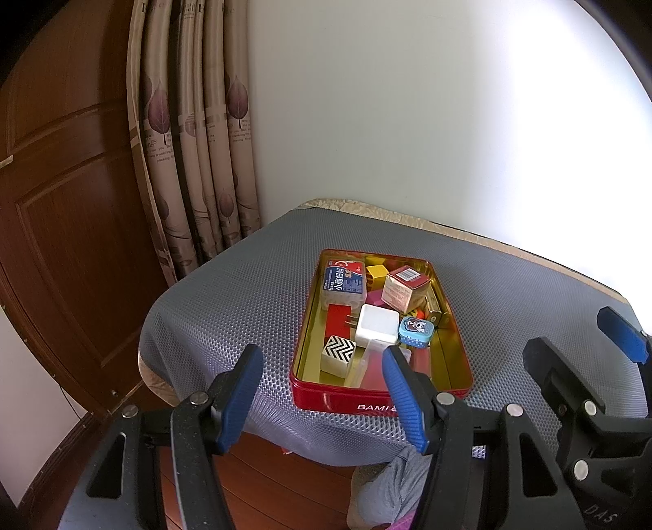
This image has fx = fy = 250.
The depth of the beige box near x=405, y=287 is 302 millimeters.
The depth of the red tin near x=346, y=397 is 200 millimeters.
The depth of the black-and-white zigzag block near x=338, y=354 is 252 millimeters.
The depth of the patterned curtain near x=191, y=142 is 584 millimeters.
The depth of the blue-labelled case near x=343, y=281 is 350 millimeters.
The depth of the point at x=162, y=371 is 419 millimeters.
